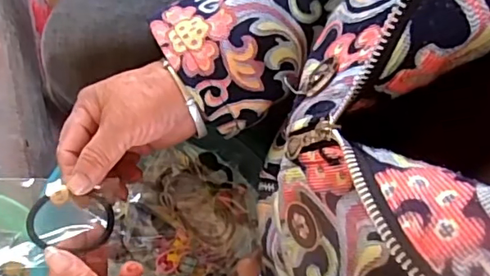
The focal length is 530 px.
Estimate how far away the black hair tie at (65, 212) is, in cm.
35.8
